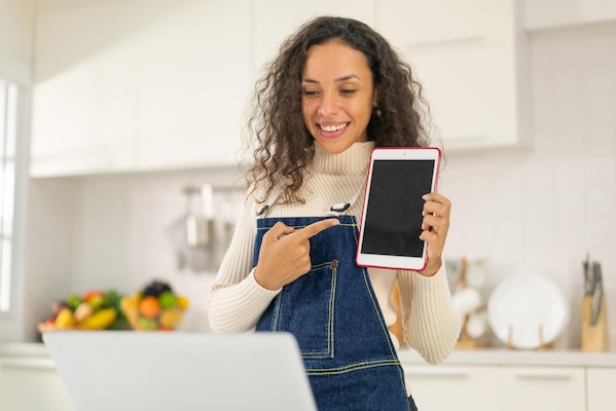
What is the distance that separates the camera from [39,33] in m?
3.99

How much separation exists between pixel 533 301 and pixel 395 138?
1.96 meters

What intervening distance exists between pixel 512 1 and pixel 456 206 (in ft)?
2.73

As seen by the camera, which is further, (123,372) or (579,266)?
(579,266)

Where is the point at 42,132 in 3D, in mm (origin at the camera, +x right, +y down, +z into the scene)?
(-1180, -327, 3917)

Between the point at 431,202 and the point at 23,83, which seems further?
the point at 23,83

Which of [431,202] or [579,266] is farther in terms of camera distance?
[579,266]

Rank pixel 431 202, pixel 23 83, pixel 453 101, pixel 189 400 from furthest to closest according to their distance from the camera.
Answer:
pixel 23 83 → pixel 453 101 → pixel 431 202 → pixel 189 400

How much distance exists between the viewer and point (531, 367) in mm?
2828

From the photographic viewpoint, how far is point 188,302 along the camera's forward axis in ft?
12.7

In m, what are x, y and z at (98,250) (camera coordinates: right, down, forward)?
(-1.00, 0.21, 4.19)

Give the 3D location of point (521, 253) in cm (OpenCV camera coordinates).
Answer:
(83, 19, 342)

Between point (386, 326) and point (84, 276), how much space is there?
3100mm

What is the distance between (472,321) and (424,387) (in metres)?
0.46

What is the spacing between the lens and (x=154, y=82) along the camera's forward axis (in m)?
3.74

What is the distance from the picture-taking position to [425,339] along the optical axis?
140 cm

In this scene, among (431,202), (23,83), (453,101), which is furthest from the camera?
(23,83)

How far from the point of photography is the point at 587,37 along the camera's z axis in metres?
3.37

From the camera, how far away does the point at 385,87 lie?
147 centimetres

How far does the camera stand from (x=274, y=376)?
31.4 inches

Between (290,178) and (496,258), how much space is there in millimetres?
2135

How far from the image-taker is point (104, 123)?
3815 mm

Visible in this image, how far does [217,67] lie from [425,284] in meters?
2.44
